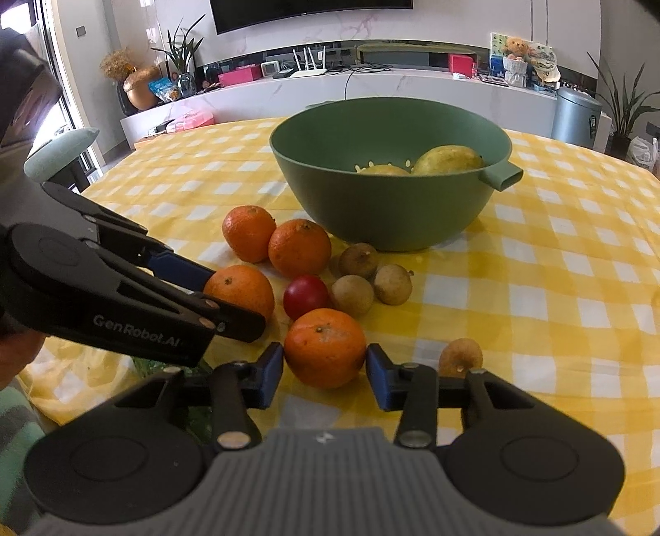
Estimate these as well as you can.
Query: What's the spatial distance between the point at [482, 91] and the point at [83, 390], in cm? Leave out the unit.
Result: 176.6
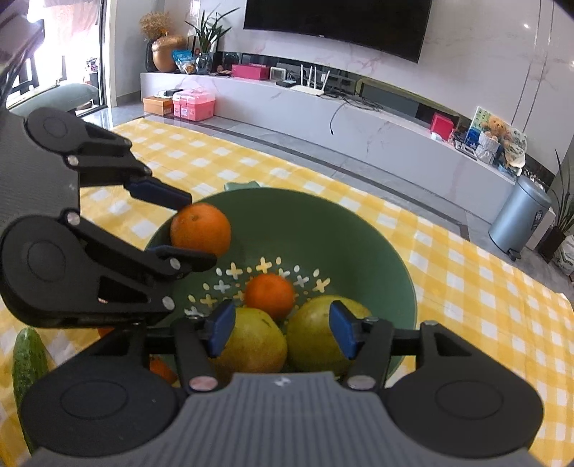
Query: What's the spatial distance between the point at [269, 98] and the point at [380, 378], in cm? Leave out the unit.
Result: 177.7
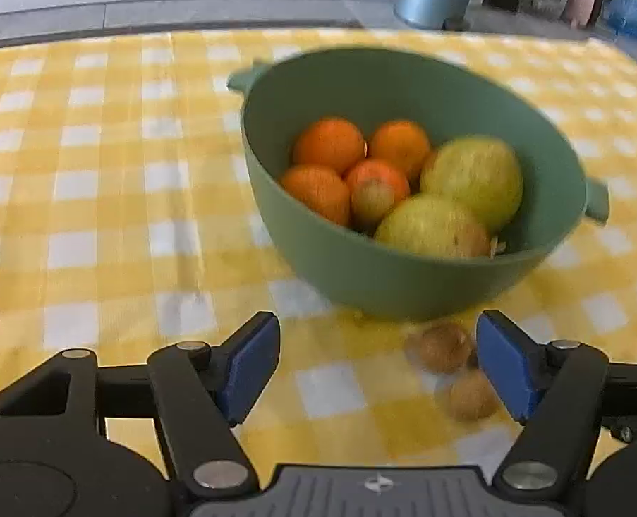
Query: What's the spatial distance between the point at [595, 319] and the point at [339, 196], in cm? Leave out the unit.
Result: 18.1
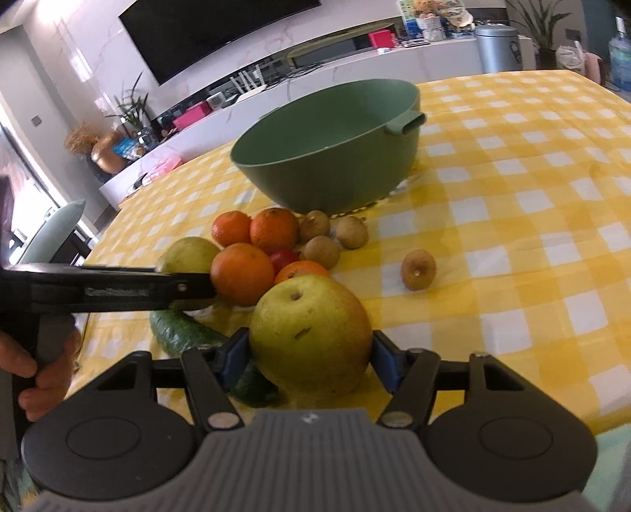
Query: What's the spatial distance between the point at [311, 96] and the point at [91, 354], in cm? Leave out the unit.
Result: 43.5
